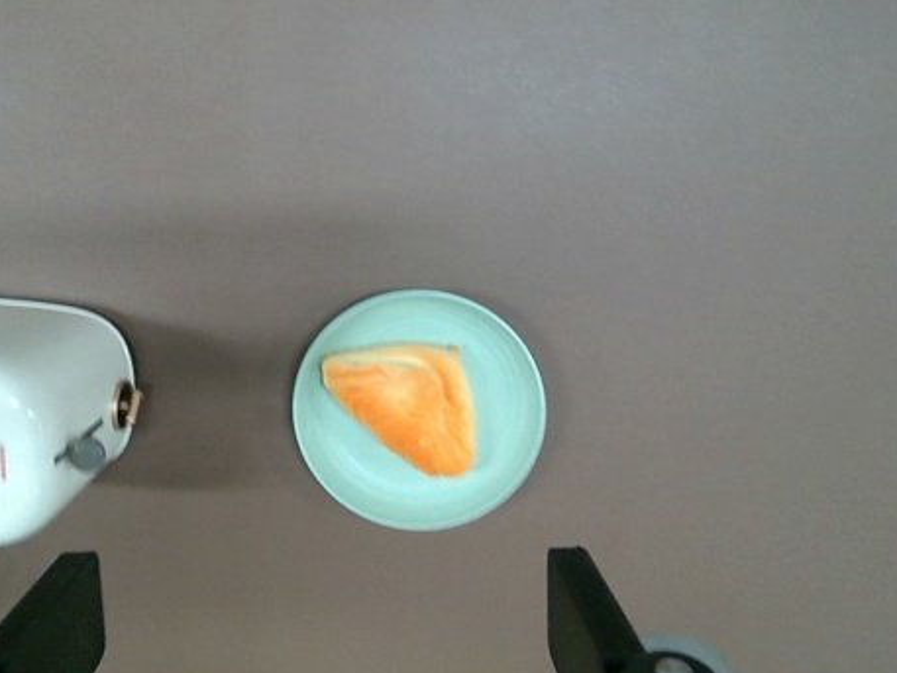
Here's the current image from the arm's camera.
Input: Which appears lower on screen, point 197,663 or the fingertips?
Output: Point 197,663.
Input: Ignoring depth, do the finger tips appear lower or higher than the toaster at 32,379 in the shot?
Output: Lower.
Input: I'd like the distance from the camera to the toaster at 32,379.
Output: 49.0 cm.
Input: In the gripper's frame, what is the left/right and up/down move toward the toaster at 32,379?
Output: Left by 21.8 cm, down by 5.1 cm.
